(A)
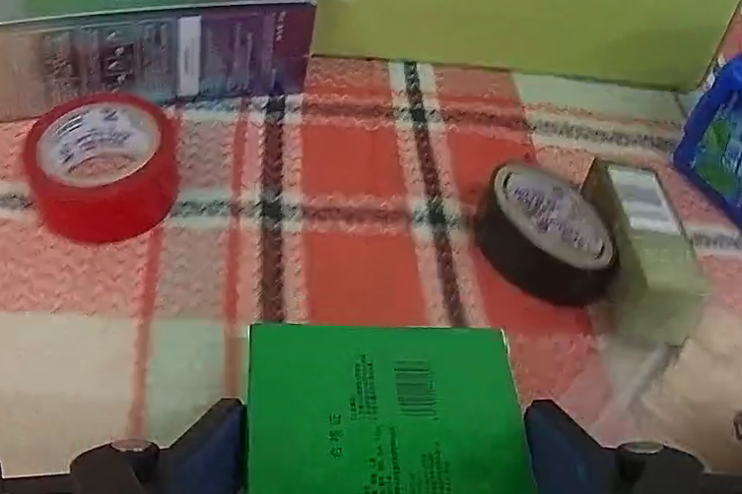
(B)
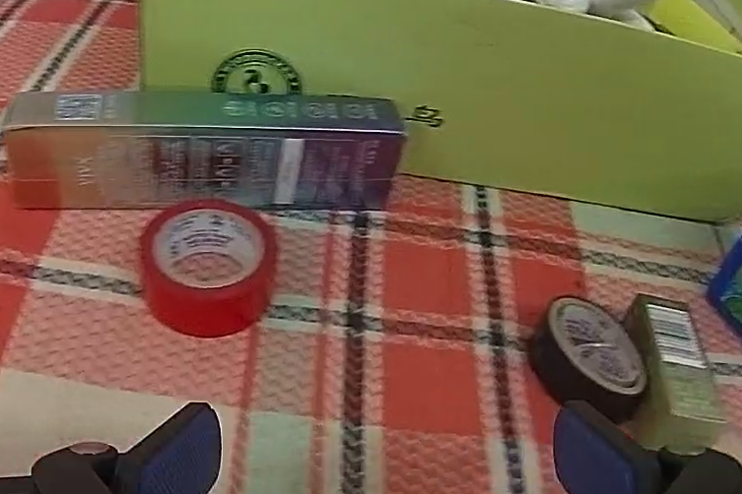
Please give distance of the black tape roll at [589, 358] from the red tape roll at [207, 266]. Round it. around 13 cm
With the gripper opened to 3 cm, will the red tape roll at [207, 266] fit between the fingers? no
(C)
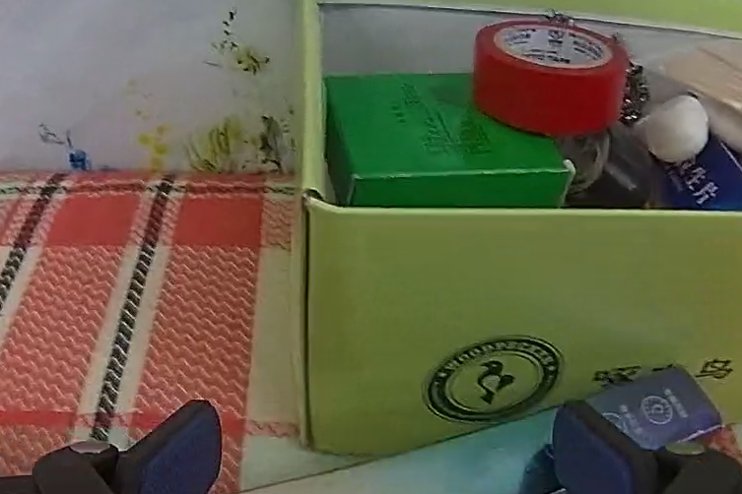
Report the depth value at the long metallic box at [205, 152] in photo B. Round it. around 26 cm
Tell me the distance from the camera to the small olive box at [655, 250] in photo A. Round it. around 20 cm
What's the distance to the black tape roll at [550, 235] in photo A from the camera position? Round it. around 21 cm
